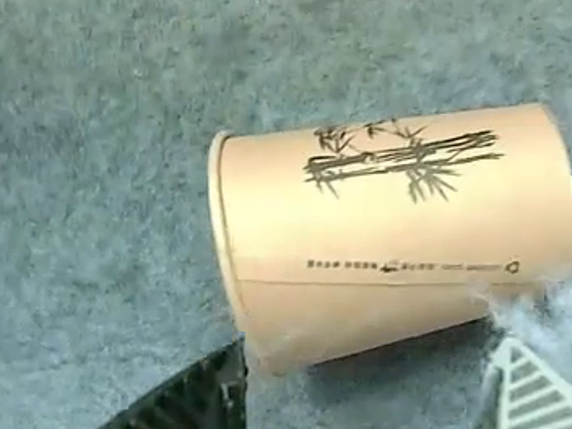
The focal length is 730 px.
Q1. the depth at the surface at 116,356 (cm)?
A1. Its depth is about 26.3 cm.

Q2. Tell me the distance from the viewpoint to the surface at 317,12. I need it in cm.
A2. Approximately 24.2 cm.

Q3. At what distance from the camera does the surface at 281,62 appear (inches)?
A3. Roughly 9.7 in.

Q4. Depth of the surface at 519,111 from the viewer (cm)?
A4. Roughly 19.2 cm from the viewpoint.

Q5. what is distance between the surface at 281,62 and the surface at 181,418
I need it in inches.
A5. Close to 6.2 in.

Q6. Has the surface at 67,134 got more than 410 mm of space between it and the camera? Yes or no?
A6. No.

